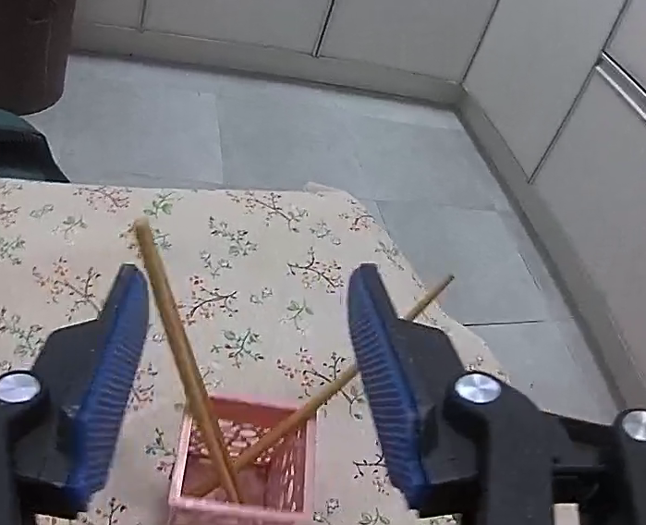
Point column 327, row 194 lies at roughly 25.1 in from the camera.
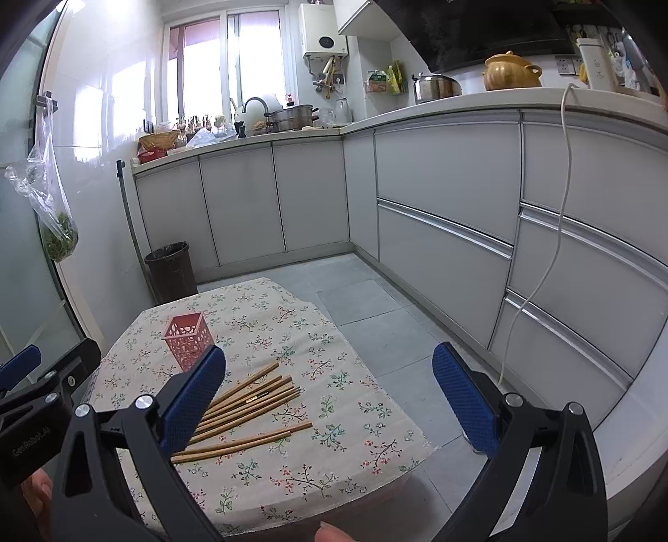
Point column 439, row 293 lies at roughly 34.0 in from the camera.
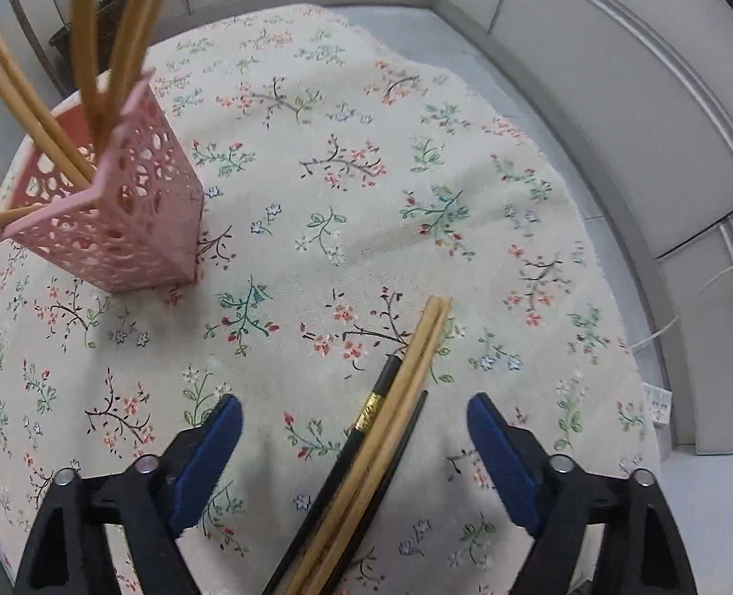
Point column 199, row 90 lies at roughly 8.4 in from the camera.
